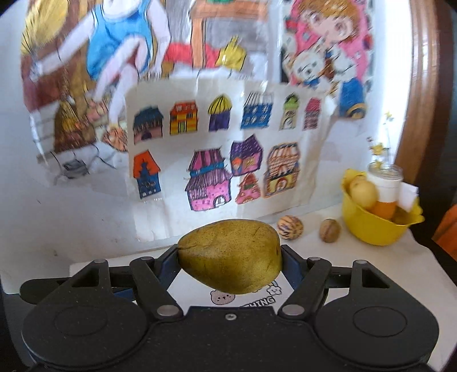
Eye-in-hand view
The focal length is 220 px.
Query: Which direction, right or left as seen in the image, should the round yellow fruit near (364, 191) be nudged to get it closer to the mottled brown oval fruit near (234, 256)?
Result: left
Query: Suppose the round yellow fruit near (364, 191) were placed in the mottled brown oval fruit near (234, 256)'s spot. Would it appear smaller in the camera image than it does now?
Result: no
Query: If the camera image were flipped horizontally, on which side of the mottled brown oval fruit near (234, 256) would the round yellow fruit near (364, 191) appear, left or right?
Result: left
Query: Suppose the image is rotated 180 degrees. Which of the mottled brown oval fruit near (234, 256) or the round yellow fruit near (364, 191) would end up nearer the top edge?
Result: the mottled brown oval fruit
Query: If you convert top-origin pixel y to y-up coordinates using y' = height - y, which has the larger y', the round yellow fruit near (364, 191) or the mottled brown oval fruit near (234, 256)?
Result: the round yellow fruit
